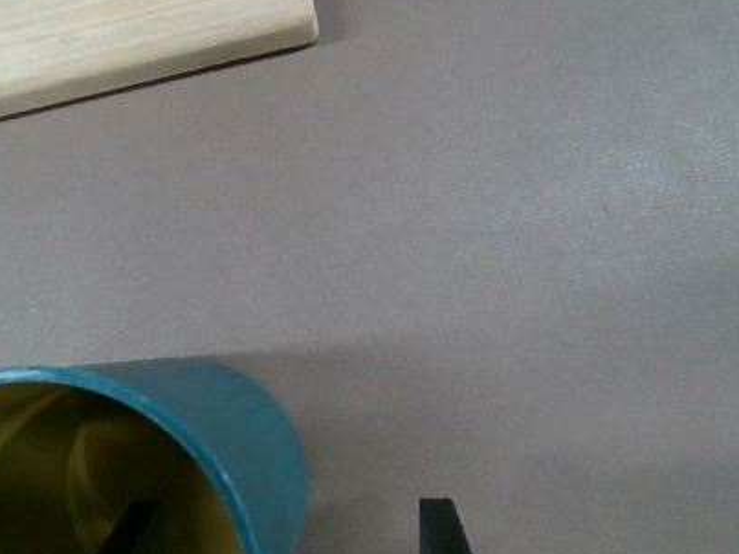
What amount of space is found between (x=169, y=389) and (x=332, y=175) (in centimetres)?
9.8

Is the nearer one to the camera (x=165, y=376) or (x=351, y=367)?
(x=165, y=376)

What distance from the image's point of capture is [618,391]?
210 millimetres

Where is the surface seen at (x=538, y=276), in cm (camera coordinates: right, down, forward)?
(5.0, 0.0, 21.3)

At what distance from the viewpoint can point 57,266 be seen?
0.214 metres

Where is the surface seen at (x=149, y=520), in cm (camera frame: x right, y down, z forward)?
(-4.6, 5.1, 14.6)

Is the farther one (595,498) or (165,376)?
(595,498)

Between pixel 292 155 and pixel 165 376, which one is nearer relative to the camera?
pixel 165 376

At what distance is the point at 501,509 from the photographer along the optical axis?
0.208 meters

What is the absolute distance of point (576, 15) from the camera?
0.220 metres

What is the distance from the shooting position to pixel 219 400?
16.0cm

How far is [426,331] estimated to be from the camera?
0.212 meters

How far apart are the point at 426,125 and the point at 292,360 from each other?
0.269 feet

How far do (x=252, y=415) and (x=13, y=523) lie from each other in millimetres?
66

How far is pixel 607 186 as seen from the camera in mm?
215

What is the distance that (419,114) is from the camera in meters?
0.218

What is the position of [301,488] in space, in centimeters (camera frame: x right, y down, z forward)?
(-1.8, 5.7, 19.0)

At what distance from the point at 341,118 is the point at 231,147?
0.035 m

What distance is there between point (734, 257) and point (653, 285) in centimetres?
2.5

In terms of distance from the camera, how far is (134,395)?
12.2 cm

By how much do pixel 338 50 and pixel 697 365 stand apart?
0.143m
